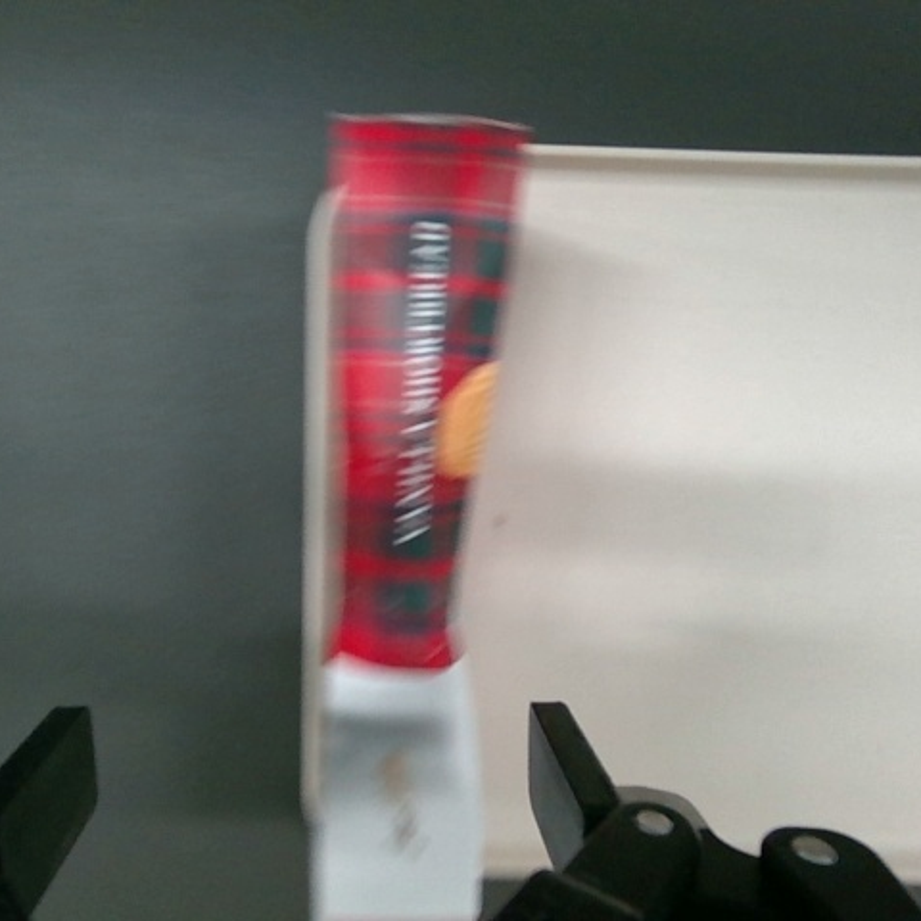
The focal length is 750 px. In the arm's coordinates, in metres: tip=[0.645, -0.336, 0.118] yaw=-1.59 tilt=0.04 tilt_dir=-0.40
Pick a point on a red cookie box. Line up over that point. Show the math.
Red cookie box: at (417, 423)
Going straight down, the gripper lands at: (322, 569)
Gap right in the image: about 0.025 m
Gap up in the image: about 0.062 m
Image right, in the arm's axes = (cos(yaw), sin(yaw)) = (cos(-1.59), sin(-1.59)) = (-0.019, -1.000)
Image up, in the arm's axes = (-sin(yaw), cos(yaw)) = (1.000, -0.019)
Move = gap right * image right + gap up * image up = 0.025 * (-0.019, -1.000) + 0.062 * (1.000, -0.019) = (0.062, -0.026) m
Goal = tip + move = (0.645, -0.336) + (0.062, -0.026) = (0.707, -0.362) m
Length of the move = sqrt(0.062^2 + (-0.026)^2) = 0.067 m
Already lined up (within 0.02 m)? 0.067 >= 0.02, so no
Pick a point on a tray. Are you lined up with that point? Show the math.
Tray: at (720, 480)
Going straight down, the gripper lands at: (322, 569)
Gap right in the image: about 0.148 m
Gap up in the image: about 0.031 m
Image right, in the arm's axes = (cos(yaw), sin(yaw)) = (cos(-1.59), sin(-1.59)) = (-0.019, -1.000)
Image up, in the arm's axes = (-sin(yaw), cos(yaw)) = (1.000, -0.019)
Move = gap right * image right + gap up * image up = 0.148 * (-0.019, -1.000) + 0.031 * (1.000, -0.019) = (0.028, -0.149) m
Goal = tip + move = (0.645, -0.336) + (0.028, -0.149) = (0.673, -0.485) m
Length of the move = sqrt(0.028^2 + (-0.149)^2) = 0.152 m
Lined up (within 0.02 m)? 0.152 >= 0.02, so no
